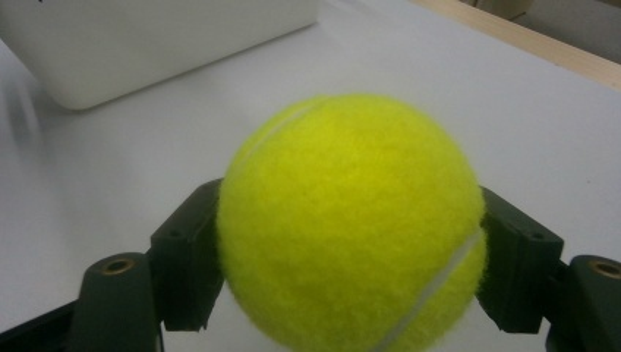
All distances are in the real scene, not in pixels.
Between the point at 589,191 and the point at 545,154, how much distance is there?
0.036 m

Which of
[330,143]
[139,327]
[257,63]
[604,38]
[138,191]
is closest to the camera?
[139,327]

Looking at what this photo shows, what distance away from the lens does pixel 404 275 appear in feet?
0.220

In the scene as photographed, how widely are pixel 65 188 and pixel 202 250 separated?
0.198 metres

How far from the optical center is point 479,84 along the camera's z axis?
28.7 cm

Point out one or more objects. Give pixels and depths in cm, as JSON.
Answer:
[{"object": "ball", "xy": [350, 220], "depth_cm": 6.7}]

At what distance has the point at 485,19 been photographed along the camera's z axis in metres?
0.415

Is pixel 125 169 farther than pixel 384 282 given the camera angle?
Yes

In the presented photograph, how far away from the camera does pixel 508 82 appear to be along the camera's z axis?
28.8 cm

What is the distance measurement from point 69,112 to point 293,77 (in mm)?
191

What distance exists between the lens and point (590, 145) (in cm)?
23.7

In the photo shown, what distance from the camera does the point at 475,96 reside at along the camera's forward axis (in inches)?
10.84

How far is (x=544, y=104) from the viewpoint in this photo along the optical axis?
10.57 inches

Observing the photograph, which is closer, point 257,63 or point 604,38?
point 257,63

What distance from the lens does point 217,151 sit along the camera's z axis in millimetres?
234

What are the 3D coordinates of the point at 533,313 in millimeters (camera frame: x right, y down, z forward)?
(50, 30, 70)

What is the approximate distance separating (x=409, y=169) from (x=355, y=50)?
0.286 metres

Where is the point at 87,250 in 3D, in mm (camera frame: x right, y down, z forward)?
(-130, 43, 185)
